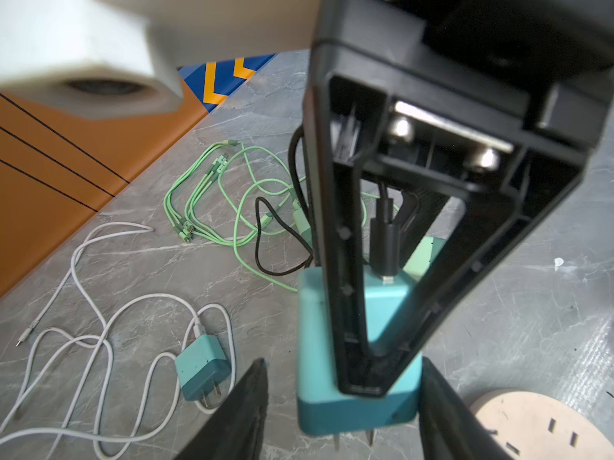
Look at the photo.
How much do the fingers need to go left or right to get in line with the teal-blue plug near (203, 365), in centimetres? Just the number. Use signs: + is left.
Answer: +14.0
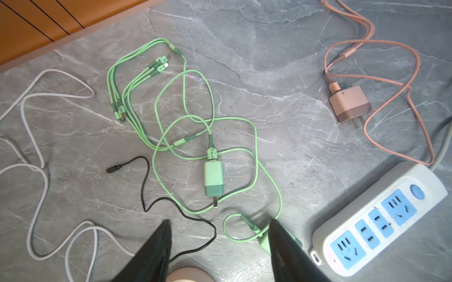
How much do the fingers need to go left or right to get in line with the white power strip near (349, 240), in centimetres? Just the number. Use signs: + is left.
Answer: -17.0
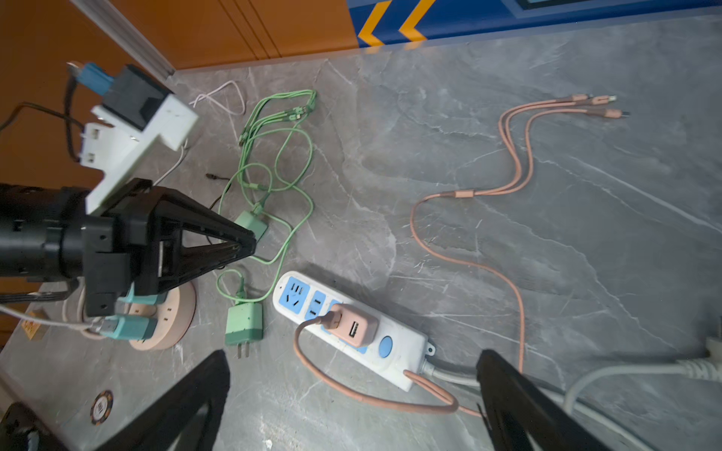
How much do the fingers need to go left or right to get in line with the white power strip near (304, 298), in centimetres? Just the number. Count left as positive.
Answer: +6.1
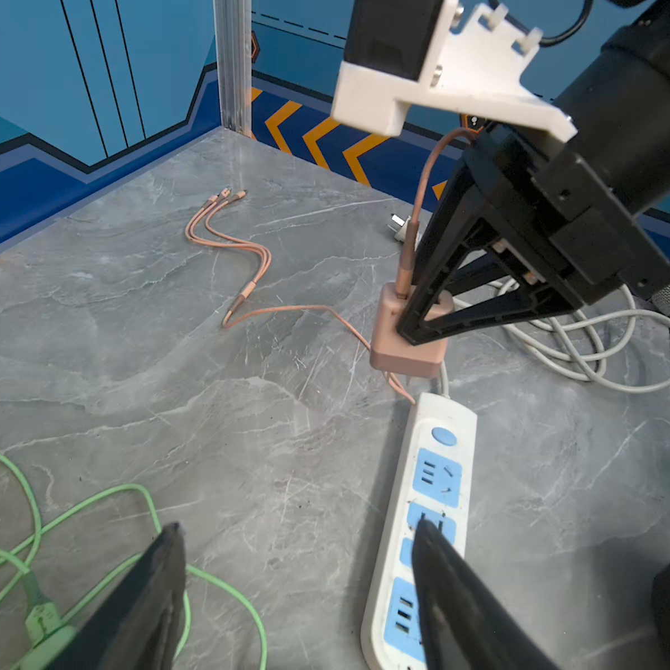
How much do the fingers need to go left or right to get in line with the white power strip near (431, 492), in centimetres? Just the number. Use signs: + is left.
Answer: -9.5
